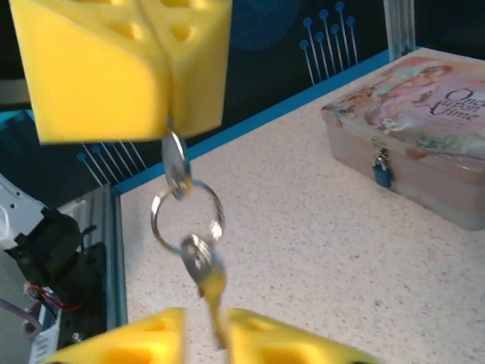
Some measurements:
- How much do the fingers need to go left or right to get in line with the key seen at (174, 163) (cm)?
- It's 0.7 cm left.
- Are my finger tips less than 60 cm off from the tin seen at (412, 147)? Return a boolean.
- true
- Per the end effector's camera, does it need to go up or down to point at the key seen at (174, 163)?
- The answer is up.
